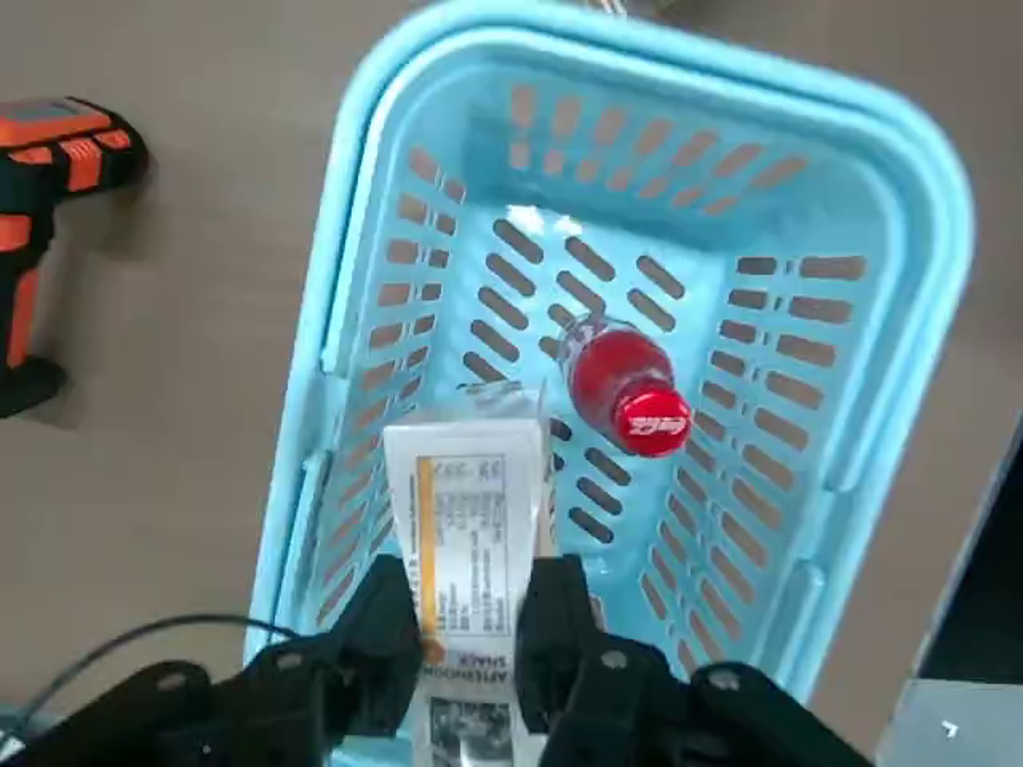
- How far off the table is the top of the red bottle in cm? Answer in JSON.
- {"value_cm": 18.7}
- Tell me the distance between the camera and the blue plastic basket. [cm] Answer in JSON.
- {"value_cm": 30.3}
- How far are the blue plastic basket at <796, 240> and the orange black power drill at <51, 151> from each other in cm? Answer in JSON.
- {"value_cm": 38.9}
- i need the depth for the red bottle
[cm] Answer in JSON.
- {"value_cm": 24.1}
